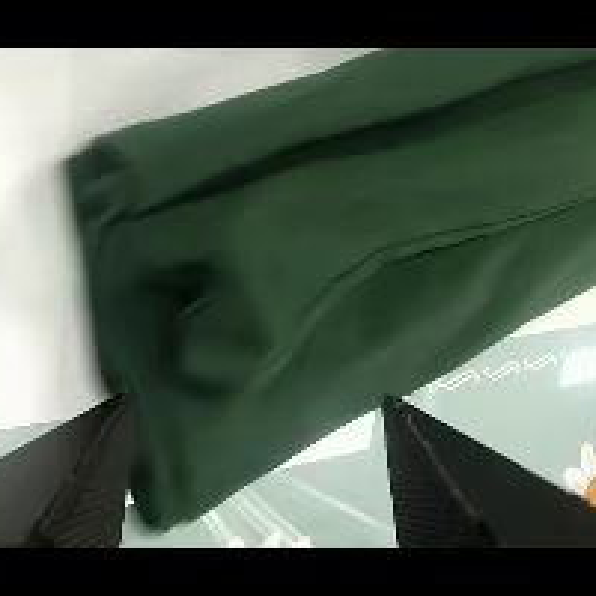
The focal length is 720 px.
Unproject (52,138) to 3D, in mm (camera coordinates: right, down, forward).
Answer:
(-69, -45, 199)

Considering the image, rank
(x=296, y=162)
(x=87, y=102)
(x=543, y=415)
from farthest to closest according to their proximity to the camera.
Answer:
(x=543, y=415), (x=296, y=162), (x=87, y=102)

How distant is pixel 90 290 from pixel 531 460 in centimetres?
31.3

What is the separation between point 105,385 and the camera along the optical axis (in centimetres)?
23.7

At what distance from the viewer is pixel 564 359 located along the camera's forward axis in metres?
0.418

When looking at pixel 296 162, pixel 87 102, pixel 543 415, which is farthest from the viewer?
pixel 543 415

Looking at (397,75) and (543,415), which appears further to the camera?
(543,415)

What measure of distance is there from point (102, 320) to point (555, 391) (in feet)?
0.966

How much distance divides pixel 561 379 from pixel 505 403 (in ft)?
0.166

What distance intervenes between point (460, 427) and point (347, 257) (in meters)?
0.150

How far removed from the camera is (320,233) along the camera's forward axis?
0.853 ft

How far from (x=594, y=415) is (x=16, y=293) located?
38.2 cm

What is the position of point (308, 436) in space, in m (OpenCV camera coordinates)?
(0.004, 0.057, 0.293)

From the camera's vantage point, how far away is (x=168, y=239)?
227 millimetres

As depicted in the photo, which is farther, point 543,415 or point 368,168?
point 543,415

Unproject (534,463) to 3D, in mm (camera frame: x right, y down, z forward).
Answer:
(144, 101, 439)

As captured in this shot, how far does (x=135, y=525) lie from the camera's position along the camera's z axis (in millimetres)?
264

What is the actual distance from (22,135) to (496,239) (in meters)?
0.203

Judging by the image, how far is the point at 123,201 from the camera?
0.216 metres

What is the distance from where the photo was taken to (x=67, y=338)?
0.223 meters

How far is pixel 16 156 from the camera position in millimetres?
195

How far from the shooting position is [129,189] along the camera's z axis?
216 mm
